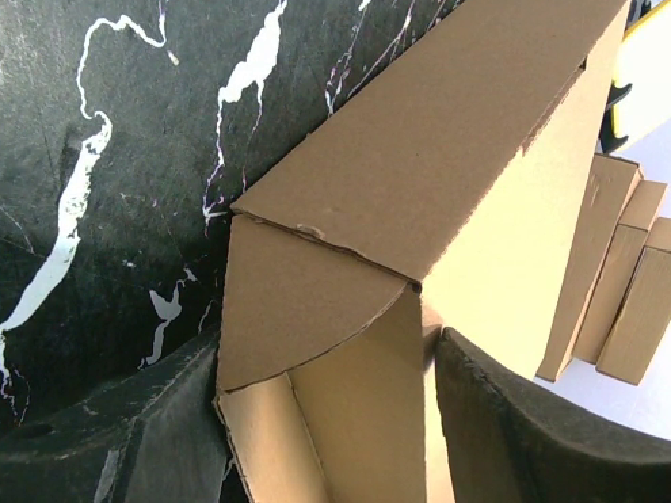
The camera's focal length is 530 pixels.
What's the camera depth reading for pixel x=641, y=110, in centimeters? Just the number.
55.4
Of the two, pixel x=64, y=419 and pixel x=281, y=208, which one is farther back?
pixel x=281, y=208
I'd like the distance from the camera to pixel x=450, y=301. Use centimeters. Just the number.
14.5
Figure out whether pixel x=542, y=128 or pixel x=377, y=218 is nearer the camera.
pixel x=377, y=218
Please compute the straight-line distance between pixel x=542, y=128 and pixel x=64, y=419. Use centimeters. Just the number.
15.0
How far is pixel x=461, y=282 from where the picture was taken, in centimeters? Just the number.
14.8
